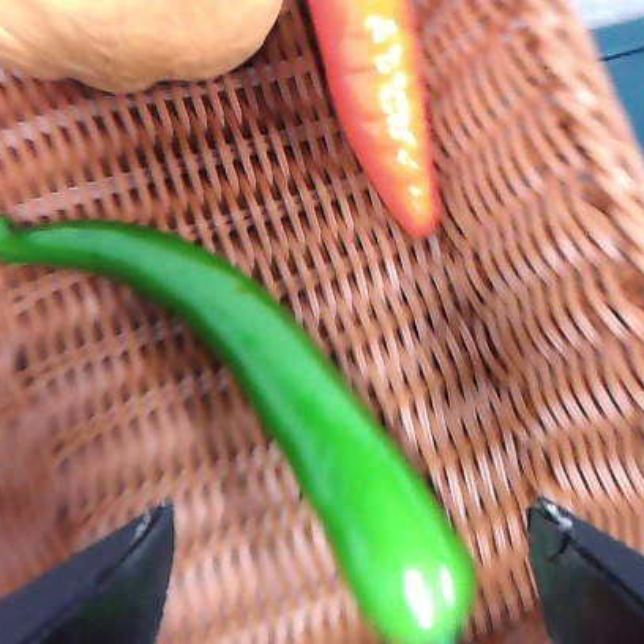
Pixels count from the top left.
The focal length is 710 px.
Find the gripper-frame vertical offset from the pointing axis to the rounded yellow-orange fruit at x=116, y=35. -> up 0.090 m
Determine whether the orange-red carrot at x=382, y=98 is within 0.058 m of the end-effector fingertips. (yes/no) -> no
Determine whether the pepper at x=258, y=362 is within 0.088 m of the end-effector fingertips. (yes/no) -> yes
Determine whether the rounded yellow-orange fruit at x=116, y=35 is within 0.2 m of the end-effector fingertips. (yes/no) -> yes
